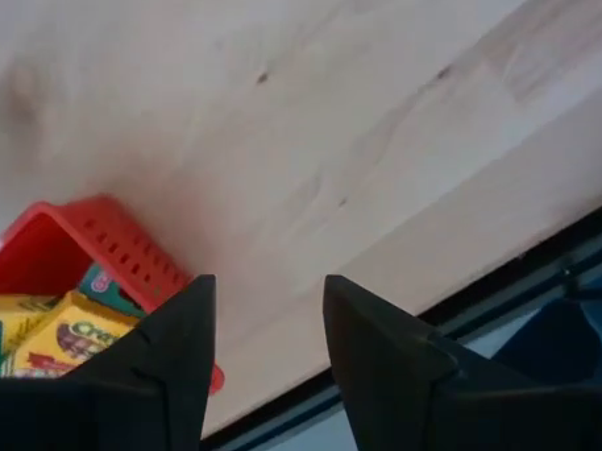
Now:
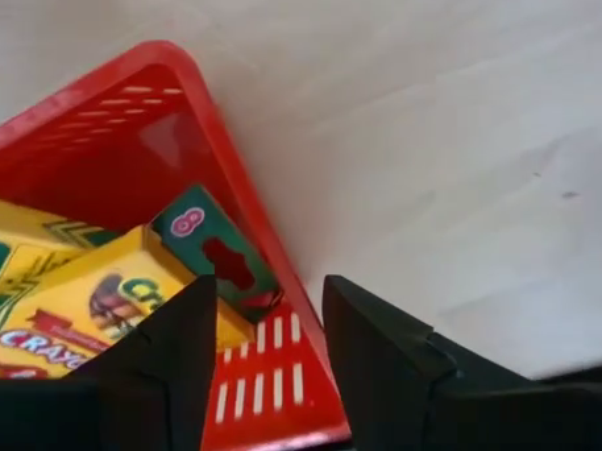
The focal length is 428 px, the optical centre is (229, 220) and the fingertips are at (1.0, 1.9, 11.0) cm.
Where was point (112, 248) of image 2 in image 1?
[59, 308]
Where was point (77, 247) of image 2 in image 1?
[40, 312]
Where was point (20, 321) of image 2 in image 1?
[23, 362]
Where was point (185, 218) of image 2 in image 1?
[99, 280]
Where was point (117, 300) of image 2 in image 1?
[74, 337]
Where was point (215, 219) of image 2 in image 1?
[115, 276]
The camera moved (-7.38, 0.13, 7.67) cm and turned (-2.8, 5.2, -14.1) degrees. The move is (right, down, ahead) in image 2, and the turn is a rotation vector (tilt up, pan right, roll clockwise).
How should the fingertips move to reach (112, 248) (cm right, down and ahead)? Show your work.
Match in image 1: (59, 308)
Lens distortion: small
Without the rotation = (59, 308) rotated by (2.8, -5.2, 14.1) degrees = (-1, 240)
Parallax in x = -1 - 112 = -113 px
Pixels from centre = -1 - 229 = -230 px
Depth = (focal length * move right - pixels from centre * move ahead) / parallax = (428 * (-7.38) - (-230) * 7.67) / (-113) = (-3158.64 - (-1764.1)) / (-113) = -1394.54 / (-113) = 12.3 cm
Right of the camera = (x - centre x) * depth / focal length = (112 - 229) * 12.3 / 428 = -3.4 cm
Down from the camera = (y - centre y) * depth / focal length = (248 - 220) * 12.3 / 428 = 0.8 cm
Offset = (right, down, depth) - fingertips = (-3.4, 0.8, 12.3) - (1.0, 1.9, 11.0) = (-4.4, -1.1, 1.3) cm
Would the fingertips close on that exact spot? no
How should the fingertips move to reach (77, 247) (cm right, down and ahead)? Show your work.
Match in image 1: (40, 312)
Lens distortion: small
Without the rotation = (40, 312) rotated by (2.8, -5.2, 14.1) degrees = (-22, 239)
Parallax in x = -22 - 77 = -99 px
Pixels from centre = -22 - 229 = -251 px
Depth = (focal length * move right - pixels from centre * move ahead) / parallax = (428 * (-7.38) - (-251) * 7.67) / (-99) = (-3158.64 - (-1925.17)) / (-99) = -1233.47 / (-99) = 12.5 cm
Right of the camera = (x - centre x) * depth / focal length = (77 - 229) * 12.5 / 428 = -4.4 cm
Down from the camera = (y - centre y) * depth / focal length = (247 - 220) * 12.5 / 428 = 0.8 cm
Offset = (right, down, depth) - fingertips = (-4.4, 0.8, 12.5) - (1.0, 1.9, 11.0) = (-5.4, -1.1, 1.5) cm
Would the fingertips close on that exact spot? no
